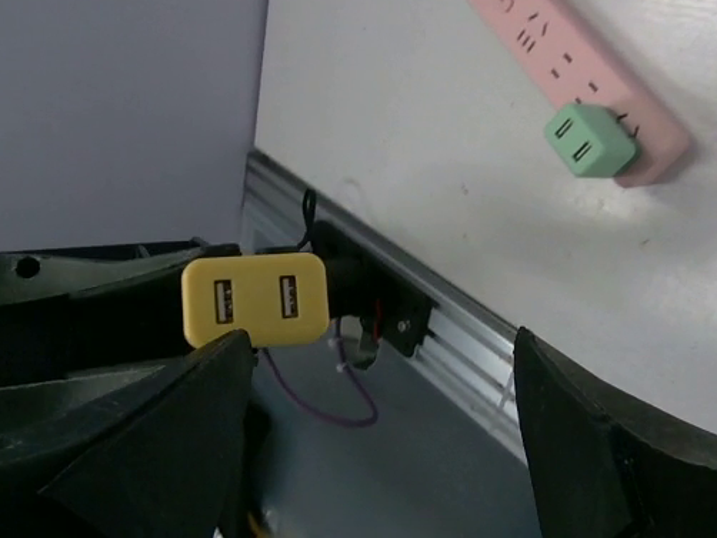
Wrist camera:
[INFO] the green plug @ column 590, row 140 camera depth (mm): 302
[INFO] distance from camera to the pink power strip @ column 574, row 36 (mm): 350
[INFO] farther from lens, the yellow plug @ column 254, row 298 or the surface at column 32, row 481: yellow plug @ column 254, row 298
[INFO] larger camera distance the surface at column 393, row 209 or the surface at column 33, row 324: surface at column 393, row 209
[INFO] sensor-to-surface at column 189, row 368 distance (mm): 114
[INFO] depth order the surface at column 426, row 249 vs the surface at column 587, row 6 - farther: surface at column 426, row 249
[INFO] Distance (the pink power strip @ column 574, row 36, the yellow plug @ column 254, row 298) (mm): 298
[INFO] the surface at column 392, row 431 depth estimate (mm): 605
